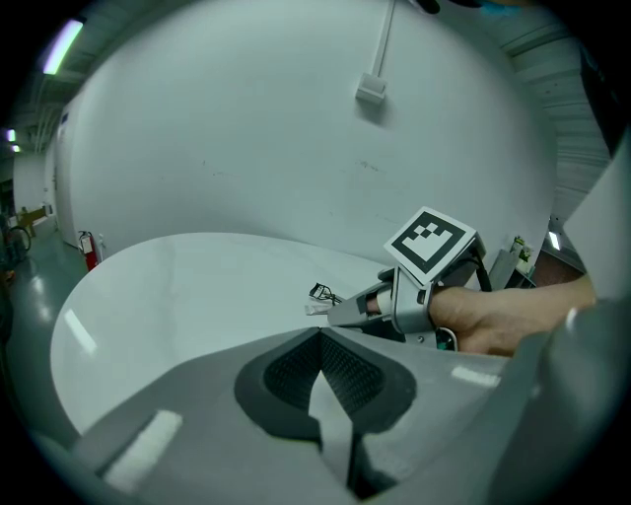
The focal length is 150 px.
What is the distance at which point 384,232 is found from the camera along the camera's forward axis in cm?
51.4

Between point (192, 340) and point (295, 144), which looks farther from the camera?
point (295, 144)

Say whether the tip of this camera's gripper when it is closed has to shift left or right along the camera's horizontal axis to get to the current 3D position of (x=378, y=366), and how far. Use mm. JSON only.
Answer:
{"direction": "right", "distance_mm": 21}

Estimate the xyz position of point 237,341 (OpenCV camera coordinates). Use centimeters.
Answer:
(-9.9, 10.8, 15.7)

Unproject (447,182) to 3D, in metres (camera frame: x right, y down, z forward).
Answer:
(0.503, -0.280, 0.433)

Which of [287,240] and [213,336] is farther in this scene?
[287,240]

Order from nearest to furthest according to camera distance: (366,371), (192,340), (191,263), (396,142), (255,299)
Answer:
(366,371), (192,340), (255,299), (191,263), (396,142)

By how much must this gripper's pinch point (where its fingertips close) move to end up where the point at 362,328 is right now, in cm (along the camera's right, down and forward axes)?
(4.6, 3.3, 5.1)

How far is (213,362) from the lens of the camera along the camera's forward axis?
5.6 cm

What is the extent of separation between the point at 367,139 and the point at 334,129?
4.27 inches

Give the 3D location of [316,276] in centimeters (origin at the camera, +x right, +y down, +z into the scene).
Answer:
(0.1, 5.1, 35.1)

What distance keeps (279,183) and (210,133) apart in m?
0.334

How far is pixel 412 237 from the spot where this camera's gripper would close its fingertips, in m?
0.110

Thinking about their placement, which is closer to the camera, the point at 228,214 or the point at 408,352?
the point at 408,352

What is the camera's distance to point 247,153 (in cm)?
41.2

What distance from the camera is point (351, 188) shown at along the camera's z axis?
0.459m

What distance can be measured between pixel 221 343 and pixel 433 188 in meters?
0.721

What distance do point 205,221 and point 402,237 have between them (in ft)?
2.125

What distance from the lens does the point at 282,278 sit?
0.310m

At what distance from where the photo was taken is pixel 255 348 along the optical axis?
75mm

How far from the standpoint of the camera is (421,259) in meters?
0.110

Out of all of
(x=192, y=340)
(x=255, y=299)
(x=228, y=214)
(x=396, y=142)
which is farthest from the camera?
(x=228, y=214)

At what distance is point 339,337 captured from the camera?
0.092 m

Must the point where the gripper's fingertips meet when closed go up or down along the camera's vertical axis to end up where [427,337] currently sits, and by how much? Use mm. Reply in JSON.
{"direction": "down", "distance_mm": 19}

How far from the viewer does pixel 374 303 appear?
5.84 inches

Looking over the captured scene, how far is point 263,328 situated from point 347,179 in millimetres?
468

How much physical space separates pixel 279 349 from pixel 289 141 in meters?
0.532
